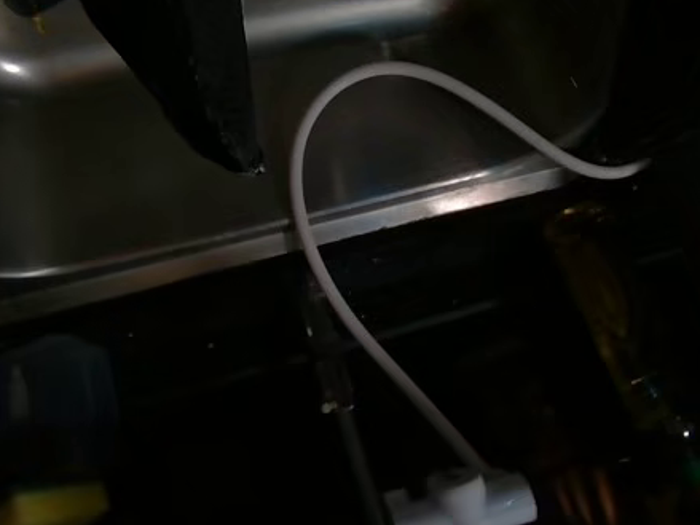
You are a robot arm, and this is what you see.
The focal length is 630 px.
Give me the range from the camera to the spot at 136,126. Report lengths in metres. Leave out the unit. 0.530
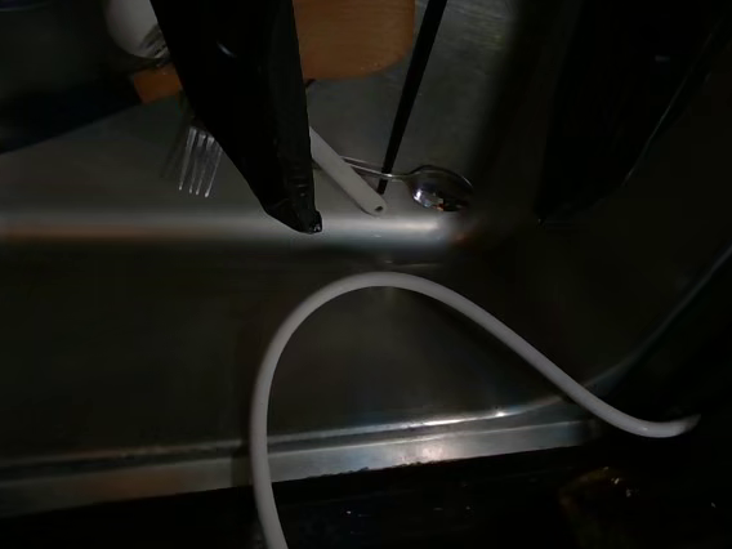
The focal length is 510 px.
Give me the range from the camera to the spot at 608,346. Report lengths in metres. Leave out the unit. 0.353
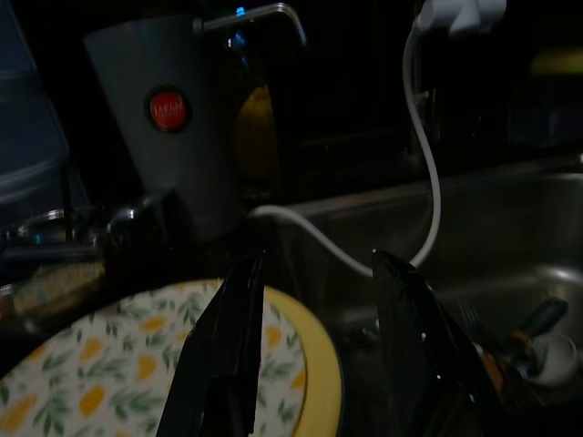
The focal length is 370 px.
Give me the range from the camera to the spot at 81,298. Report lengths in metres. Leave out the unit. 0.303
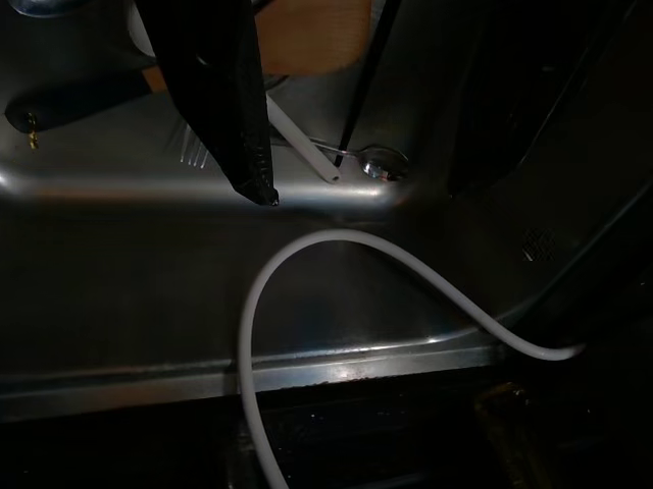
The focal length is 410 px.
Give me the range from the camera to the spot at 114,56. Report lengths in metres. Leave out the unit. 0.309
